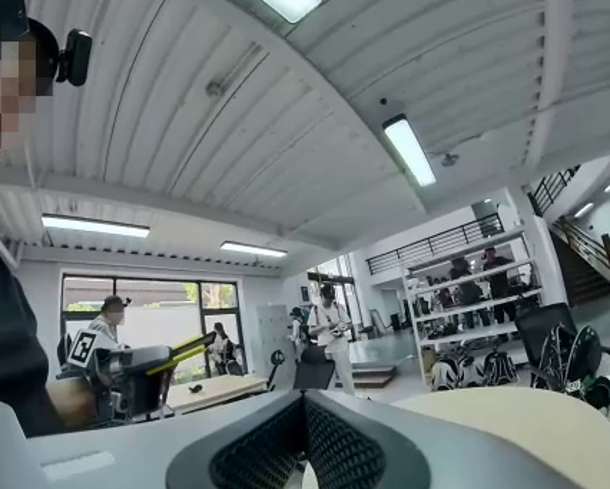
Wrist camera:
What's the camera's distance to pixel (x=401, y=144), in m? 1.745 m.
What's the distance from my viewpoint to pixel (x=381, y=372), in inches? 131.6 in.
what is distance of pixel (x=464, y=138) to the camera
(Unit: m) 2.204 m.
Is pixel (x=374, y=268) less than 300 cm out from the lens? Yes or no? No.
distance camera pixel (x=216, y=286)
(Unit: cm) 469.2 cm.
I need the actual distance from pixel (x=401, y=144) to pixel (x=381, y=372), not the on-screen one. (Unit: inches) 140.6 in.
